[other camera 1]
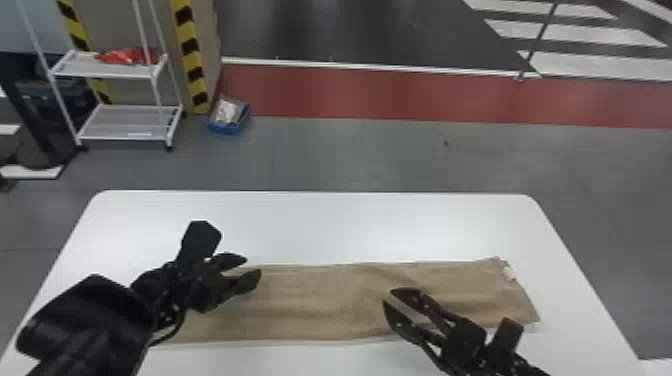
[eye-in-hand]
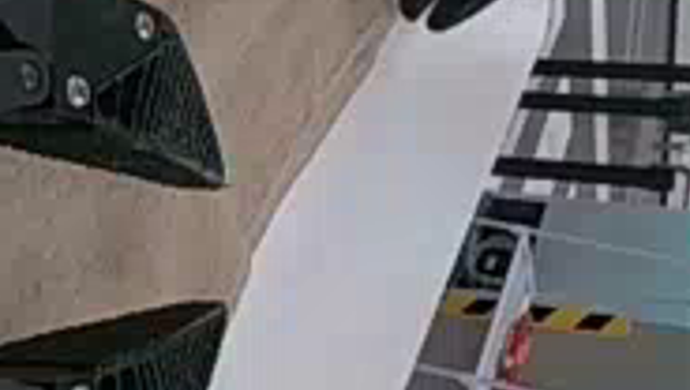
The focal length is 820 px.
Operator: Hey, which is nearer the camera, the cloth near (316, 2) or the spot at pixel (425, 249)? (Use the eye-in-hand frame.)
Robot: Looking at the cloth near (316, 2) and the spot at pixel (425, 249), what sits nearer the lens is the cloth near (316, 2).
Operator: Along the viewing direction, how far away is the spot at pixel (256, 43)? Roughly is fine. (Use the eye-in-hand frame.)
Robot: The distance between the lens and the spot at pixel (256, 43) is 374 millimetres.
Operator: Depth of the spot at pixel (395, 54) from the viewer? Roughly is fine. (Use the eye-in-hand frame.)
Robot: The distance from the camera to the spot at pixel (395, 54) is 546 millimetres.
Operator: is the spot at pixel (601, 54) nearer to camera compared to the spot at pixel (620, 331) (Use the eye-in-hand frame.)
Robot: No.
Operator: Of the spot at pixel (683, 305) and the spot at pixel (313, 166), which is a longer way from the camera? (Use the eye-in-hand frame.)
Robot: Measured from the camera, the farther of the spot at pixel (683, 305) and the spot at pixel (313, 166) is the spot at pixel (683, 305).
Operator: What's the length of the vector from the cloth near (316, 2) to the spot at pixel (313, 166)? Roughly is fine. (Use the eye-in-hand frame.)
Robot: As the crow flies, the cloth near (316, 2) to the spot at pixel (313, 166) is 91 millimetres.
